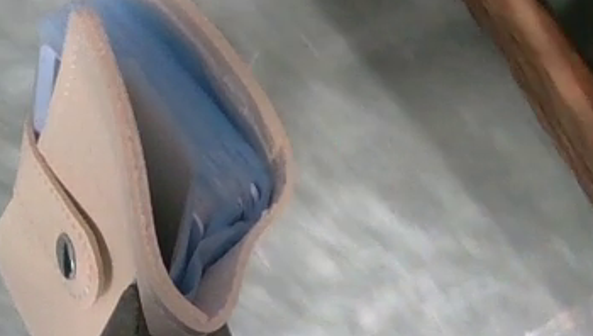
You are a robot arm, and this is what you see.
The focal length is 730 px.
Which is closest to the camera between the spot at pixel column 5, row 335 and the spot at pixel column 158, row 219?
spot at pixel column 158, row 219

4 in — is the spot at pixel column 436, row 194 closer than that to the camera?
No.

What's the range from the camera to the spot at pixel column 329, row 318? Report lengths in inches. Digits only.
10.1

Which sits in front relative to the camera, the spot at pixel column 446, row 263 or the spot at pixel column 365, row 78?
spot at pixel column 365, row 78

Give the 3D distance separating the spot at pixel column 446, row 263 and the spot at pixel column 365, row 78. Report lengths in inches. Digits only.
3.0

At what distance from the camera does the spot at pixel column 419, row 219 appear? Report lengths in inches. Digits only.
9.4

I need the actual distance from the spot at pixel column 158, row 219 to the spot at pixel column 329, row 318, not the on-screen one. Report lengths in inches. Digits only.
5.6

